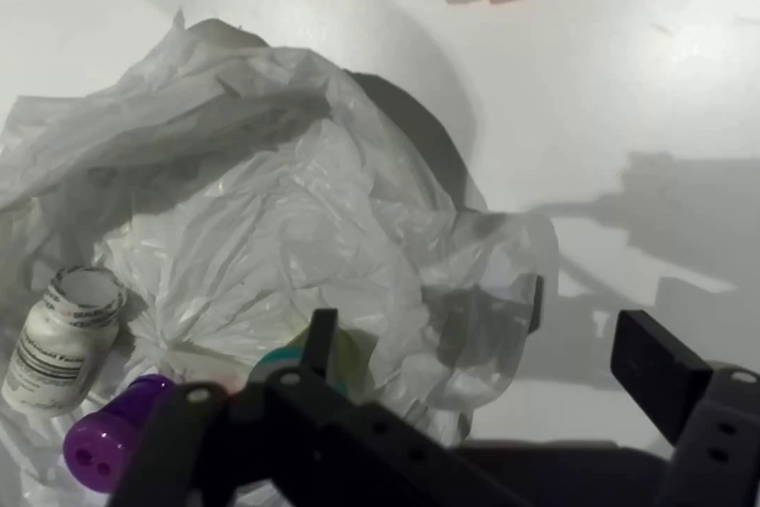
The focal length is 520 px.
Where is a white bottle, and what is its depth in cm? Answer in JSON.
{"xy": [70, 329], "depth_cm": 27.8}
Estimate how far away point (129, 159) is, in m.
0.23
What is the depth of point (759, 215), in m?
0.23
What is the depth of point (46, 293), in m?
0.28
